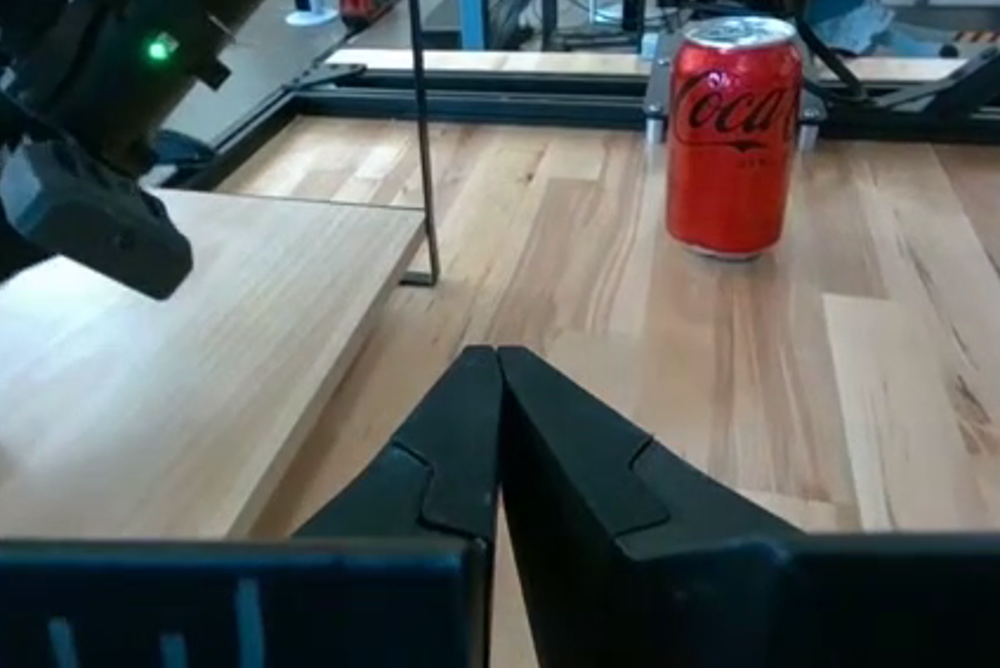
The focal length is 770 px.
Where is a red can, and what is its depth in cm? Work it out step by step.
Location: (737, 74)
Edge pixels: (671, 135), (794, 139)
Apparent size = sqrt((794 - 671)^2 + (139 - 135)^2) = 123 px
Physical size: about 6.2 cm
Distance from the camera = focal length * physical size / apparent size = 770 * 6.2 / 123 = 38.8 cm
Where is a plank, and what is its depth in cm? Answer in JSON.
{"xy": [149, 400], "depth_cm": 30.8}
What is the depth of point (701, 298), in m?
0.408
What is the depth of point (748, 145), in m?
0.392
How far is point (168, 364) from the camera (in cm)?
32.7
